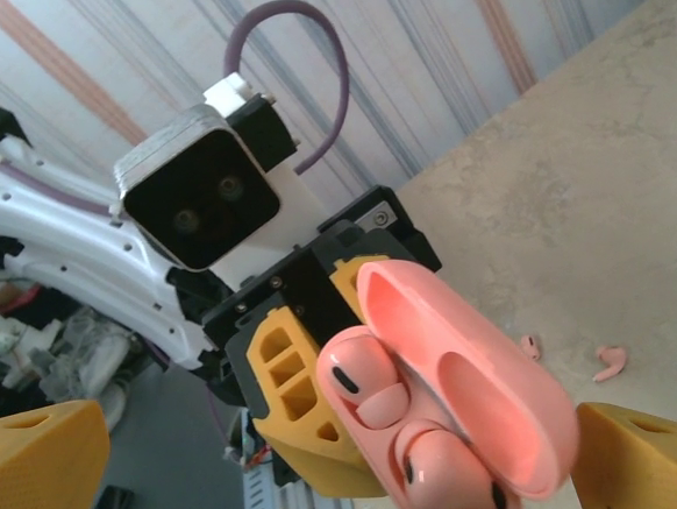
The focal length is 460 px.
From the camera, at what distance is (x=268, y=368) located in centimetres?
14.4

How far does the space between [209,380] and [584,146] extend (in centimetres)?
49.6

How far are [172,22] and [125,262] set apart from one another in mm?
421

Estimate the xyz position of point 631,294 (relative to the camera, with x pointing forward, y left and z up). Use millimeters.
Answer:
(393, -251, -34)

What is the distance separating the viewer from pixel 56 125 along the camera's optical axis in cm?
64.3

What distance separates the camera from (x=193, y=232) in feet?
0.521

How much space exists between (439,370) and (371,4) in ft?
2.196

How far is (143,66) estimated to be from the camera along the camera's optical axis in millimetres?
627

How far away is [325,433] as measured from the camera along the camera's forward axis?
0.125 meters

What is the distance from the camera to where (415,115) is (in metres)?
0.740

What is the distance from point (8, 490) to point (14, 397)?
1498 mm

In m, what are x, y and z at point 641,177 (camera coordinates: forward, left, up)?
(0.463, -0.306, 0.077)

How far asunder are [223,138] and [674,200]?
0.446m

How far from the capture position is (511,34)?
0.704 meters

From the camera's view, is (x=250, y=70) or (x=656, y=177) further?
(x=250, y=70)

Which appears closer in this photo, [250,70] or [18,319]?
[250,70]

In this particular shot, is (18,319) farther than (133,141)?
Yes

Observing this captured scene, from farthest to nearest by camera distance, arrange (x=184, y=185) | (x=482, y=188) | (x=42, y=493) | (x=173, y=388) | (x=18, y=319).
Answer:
(x=18, y=319) > (x=173, y=388) > (x=482, y=188) > (x=184, y=185) > (x=42, y=493)

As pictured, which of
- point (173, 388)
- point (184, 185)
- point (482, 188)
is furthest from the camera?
point (173, 388)

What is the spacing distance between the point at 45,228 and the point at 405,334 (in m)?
0.334

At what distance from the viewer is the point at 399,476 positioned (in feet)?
0.302

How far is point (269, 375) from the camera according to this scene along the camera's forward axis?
0.466ft

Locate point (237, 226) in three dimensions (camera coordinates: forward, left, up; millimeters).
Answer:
(166, 37, 10)
